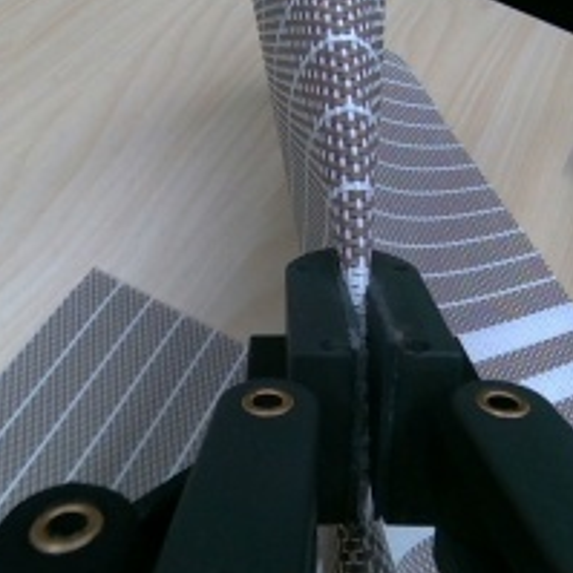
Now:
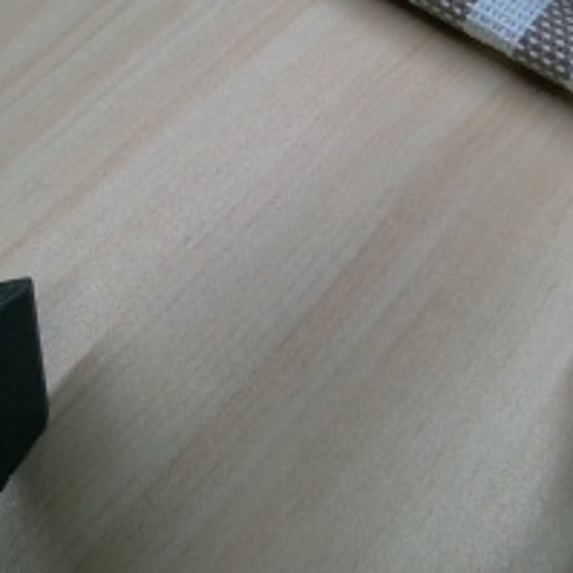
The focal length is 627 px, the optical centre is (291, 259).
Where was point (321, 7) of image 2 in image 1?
out of view
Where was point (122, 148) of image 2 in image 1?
out of view
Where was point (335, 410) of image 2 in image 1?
out of view
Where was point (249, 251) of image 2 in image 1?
out of view
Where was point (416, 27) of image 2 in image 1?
out of view
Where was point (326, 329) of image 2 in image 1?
out of view
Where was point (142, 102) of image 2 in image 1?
out of view
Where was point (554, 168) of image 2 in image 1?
out of view
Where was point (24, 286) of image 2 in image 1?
on the gripper
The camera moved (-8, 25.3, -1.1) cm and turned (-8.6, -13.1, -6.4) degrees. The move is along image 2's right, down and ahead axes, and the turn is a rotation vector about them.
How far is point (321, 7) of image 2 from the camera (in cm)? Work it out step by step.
Same point in image 1: out of view, so can't triangulate
Estimated depth ≈ 13.5 cm
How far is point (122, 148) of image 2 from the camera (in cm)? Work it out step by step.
Same point in image 1: out of view, so can't triangulate
Estimated depth ≈ 11.9 cm
